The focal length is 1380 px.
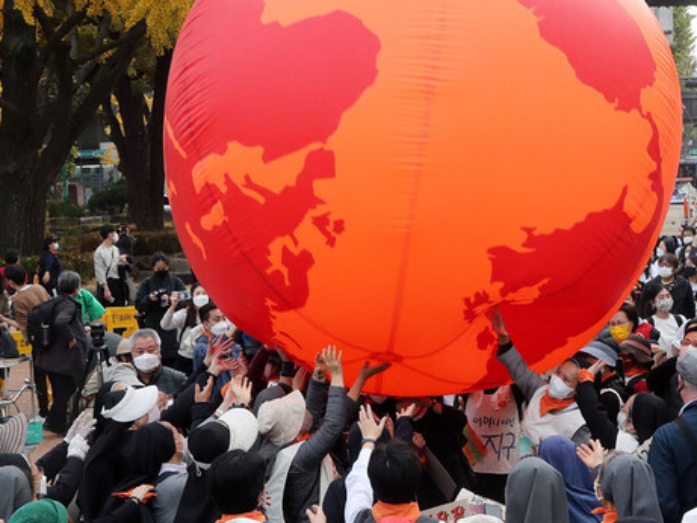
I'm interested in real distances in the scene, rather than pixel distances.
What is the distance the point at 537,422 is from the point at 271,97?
2.26 metres

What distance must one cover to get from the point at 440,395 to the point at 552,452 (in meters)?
0.80

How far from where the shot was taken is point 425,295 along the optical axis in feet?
18.5

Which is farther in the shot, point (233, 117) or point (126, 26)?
point (126, 26)

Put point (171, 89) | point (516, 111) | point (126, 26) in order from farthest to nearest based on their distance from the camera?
point (126, 26) → point (171, 89) → point (516, 111)

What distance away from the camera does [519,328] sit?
5.94 m

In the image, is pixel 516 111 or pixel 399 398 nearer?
pixel 516 111

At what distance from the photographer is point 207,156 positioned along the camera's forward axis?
5.96 m

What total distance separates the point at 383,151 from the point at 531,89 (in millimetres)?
671

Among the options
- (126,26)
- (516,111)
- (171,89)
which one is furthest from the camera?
(126,26)

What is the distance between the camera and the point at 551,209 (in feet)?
18.3

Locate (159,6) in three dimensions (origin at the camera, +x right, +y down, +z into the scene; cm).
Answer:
(-279, -379, 2094)

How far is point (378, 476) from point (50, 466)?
282cm

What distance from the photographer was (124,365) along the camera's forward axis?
28.9 ft

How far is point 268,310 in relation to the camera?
607cm

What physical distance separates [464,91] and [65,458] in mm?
3001

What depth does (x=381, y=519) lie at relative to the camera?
442 cm

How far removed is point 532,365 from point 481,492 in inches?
34.5

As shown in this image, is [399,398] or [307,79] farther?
[399,398]

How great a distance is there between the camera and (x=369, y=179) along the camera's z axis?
17.9ft

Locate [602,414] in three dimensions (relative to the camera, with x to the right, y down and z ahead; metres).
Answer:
(1.24, 0.75, 6.65)

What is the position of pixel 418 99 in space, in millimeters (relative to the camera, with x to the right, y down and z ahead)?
(276, -643, 5463)

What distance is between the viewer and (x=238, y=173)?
5.79 m
